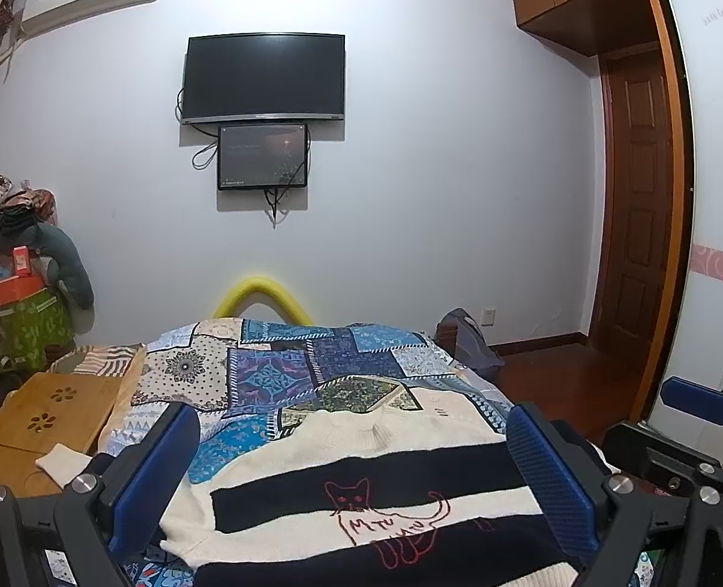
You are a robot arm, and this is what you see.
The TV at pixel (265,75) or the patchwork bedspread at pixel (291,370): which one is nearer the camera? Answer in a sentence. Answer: In the comparison between the TV at pixel (265,75) and the patchwork bedspread at pixel (291,370), the closer to the camera is the patchwork bedspread.
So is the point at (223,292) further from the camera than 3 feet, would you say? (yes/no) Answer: Yes.
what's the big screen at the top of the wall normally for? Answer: Watching shows or video
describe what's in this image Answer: A striped sweater with a red cat design lies on a patchwork-covered surface between gripper fingers, with two screens on the white wall behind and a brown wooden door at right.
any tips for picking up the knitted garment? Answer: Pinch a fold gently, lift slowly, avoid snagging the knit
